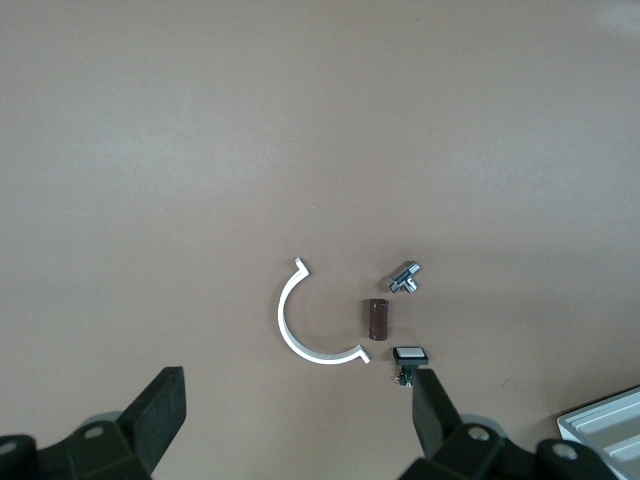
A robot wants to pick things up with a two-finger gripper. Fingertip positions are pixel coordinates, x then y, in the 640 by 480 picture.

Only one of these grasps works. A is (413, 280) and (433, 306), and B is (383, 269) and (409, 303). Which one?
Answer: B

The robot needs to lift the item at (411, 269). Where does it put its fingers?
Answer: [[394, 266], [415, 292]]

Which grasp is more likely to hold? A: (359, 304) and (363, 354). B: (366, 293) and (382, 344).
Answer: B

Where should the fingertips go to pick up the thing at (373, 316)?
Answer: [[362, 317], [392, 318]]

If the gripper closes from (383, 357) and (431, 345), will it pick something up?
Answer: Yes

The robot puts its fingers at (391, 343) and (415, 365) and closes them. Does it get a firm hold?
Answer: Yes

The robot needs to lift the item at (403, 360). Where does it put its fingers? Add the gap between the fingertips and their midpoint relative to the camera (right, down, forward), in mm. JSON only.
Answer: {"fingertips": [[383, 357], [433, 352]], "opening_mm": 82, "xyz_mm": [139, 182, 632]}

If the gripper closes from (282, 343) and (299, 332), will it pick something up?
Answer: Yes

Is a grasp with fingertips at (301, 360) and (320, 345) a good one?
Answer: Yes

